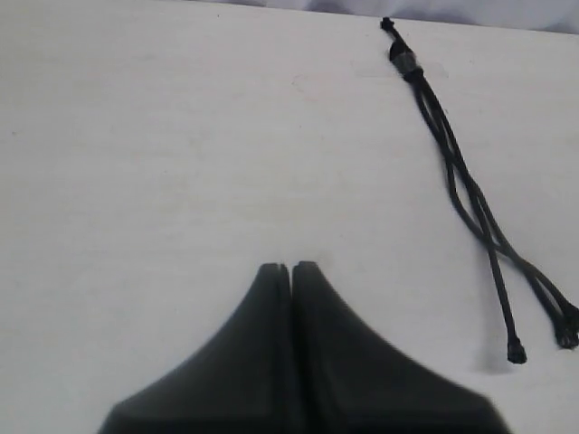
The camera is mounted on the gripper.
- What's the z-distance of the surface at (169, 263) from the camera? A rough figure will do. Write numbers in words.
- Thirty-eight centimetres.
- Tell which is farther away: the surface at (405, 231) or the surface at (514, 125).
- The surface at (514, 125).
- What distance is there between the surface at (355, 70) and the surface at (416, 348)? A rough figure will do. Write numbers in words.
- Thirty-six centimetres.
